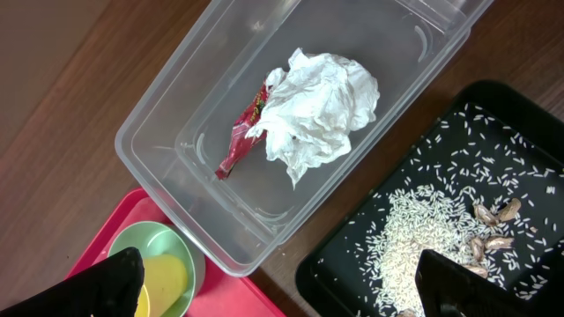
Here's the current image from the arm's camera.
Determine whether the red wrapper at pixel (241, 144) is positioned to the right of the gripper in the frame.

no

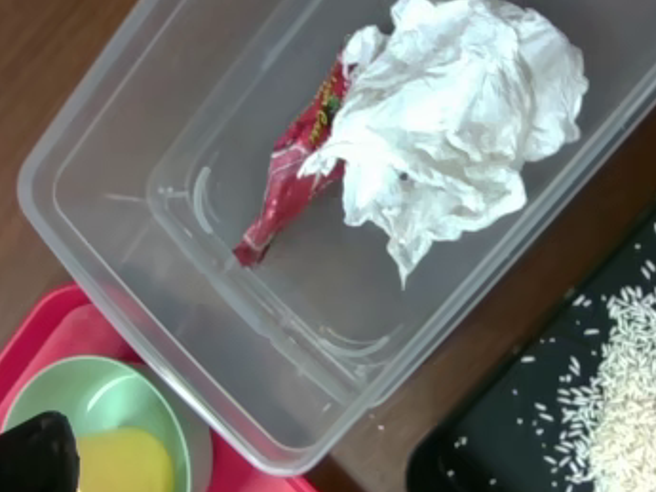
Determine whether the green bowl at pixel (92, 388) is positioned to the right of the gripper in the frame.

no

